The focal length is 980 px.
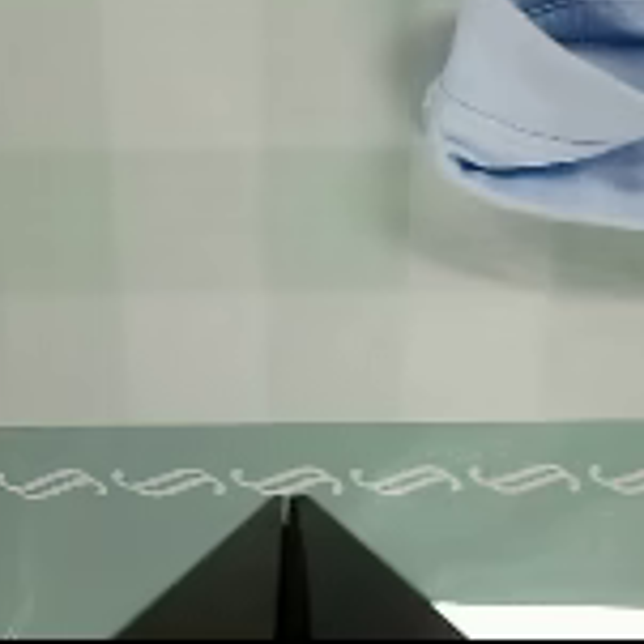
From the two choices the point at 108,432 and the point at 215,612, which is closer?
the point at 215,612

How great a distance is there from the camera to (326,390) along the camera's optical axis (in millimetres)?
289

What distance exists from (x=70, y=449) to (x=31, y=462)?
0.042 feet

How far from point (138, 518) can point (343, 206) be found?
11.6 centimetres

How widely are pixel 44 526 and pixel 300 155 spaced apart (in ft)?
0.46

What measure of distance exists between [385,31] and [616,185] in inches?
2.99

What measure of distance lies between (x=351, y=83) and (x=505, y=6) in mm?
42

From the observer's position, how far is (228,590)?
14.5cm

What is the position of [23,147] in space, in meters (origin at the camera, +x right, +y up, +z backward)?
(-0.079, 0.047, -0.258)

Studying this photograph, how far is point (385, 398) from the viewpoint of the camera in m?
0.29

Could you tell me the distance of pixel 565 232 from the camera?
27.6 cm

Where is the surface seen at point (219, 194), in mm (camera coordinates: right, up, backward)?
(-28, 35, -265)

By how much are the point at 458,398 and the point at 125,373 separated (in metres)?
0.10

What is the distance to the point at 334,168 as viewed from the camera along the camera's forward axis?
265 mm

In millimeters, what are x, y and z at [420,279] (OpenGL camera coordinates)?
(28, 12, -278)

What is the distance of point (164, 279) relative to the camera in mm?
273

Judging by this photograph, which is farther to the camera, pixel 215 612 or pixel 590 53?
pixel 590 53

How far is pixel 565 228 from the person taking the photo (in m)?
0.28

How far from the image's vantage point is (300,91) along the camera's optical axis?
25.7 cm

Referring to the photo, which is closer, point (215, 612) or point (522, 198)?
point (215, 612)

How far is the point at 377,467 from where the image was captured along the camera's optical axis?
0.982 feet
